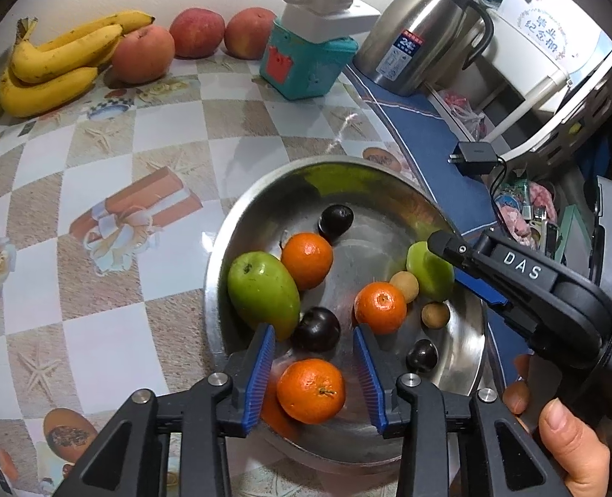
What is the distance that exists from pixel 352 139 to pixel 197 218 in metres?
0.192

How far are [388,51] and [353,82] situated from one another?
0.301ft

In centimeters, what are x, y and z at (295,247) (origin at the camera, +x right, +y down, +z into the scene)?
(-0.6, 0.0, 15.9)

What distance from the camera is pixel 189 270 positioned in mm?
160

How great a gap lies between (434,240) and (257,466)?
7.95 inches

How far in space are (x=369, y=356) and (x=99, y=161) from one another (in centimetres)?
23.6

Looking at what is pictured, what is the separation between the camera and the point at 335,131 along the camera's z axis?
268mm

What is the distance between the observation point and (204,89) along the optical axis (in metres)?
0.228

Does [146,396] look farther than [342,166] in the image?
No

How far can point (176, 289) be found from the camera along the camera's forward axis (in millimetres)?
152

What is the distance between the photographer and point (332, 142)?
25.7cm

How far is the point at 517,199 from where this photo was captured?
354 millimetres

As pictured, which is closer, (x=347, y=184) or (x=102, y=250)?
(x=102, y=250)

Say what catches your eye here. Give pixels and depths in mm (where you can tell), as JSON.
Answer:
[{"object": "orange", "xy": [311, 391], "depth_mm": 126}, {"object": "steel bowl", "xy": [221, 259], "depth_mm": 138}, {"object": "desk", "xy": [94, 166]}, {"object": "dark plum", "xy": [316, 330], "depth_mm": 153}]

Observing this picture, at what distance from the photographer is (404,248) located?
0.235 m

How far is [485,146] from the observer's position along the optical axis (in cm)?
32.3

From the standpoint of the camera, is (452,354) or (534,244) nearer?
(452,354)

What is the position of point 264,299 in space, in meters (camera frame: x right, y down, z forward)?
(-0.021, 0.026, 0.131)
